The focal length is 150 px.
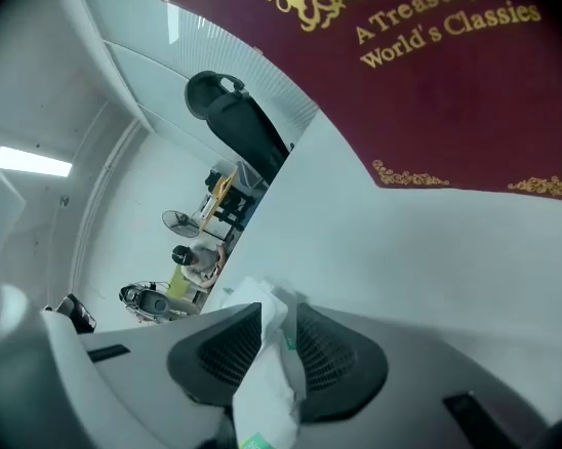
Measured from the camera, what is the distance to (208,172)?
2920 millimetres

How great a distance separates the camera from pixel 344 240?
0.436 ft

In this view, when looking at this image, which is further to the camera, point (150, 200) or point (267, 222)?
point (150, 200)

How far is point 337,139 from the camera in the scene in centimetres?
22.6

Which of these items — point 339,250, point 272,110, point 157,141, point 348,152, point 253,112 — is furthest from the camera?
point 157,141

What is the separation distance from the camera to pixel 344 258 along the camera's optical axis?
0.405 feet

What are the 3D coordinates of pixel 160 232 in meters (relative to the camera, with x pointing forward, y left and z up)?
(2.652, 2.395, -0.136)

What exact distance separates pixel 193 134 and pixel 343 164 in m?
2.047

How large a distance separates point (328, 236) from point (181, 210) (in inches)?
131.53

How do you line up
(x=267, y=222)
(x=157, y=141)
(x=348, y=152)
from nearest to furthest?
(x=348, y=152), (x=267, y=222), (x=157, y=141)

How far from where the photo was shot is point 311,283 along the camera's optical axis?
13.7 cm

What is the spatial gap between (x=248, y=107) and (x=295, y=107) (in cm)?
22.2

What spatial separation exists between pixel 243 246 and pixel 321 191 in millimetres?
188

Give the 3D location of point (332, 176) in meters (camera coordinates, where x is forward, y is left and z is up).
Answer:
(0.191, -0.066, 0.062)

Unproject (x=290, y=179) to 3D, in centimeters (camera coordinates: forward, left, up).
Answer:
(28.9, -1.8, 8.5)

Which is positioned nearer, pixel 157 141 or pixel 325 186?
pixel 325 186

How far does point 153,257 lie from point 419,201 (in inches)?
148.98

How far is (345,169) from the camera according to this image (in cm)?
17.8

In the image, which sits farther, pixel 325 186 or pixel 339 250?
pixel 325 186

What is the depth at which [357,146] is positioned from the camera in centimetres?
8.9

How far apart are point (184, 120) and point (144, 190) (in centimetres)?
203.2

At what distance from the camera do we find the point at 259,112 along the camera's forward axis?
0.693 m

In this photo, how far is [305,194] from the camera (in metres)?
0.224
